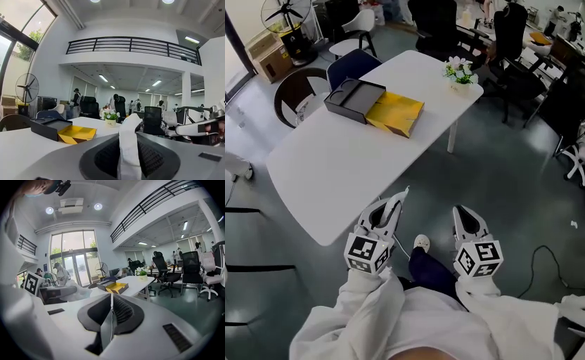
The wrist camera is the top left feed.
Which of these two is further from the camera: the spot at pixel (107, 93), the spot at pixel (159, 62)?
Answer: It's the spot at pixel (107, 93).
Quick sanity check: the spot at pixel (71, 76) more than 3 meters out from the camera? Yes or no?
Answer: yes
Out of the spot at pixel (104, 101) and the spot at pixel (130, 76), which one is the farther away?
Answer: the spot at pixel (104, 101)
